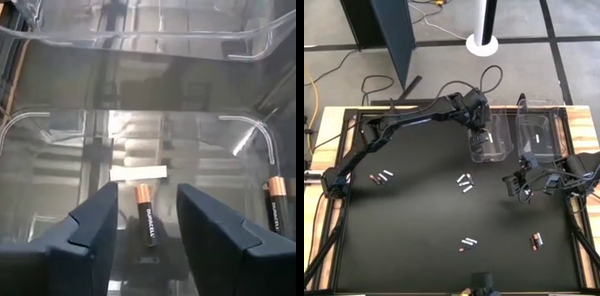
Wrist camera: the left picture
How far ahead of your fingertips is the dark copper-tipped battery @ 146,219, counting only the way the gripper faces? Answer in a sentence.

Depth-wise, along the approach, the dark copper-tipped battery @ 146,219 lies in front of the fingers by 84 millimeters.

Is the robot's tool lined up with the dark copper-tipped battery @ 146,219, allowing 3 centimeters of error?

no

